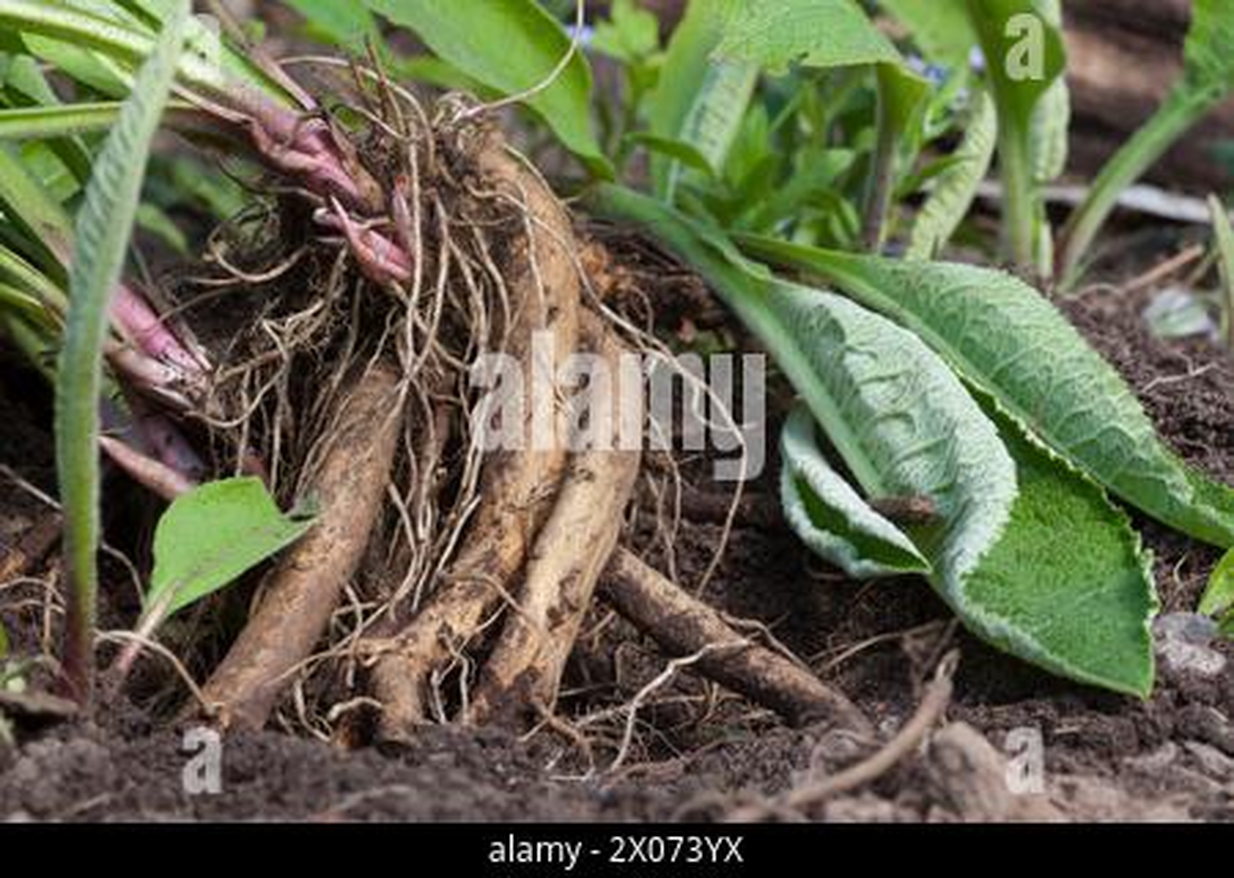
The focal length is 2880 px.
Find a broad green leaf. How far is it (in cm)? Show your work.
Pixel: (939, 467)
Edge pixels: (604, 187), (1147, 670)
Apparent span = √((1147 - 604)² + (670 - 187)²) = 727 px
Real span ≈ 22.0 cm
Depth = focal length · real span / apparent span = 2880 · 22.0 / 727 = 87.2 cm
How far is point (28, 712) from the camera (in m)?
0.77
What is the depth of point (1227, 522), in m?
0.88
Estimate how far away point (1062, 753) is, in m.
0.81
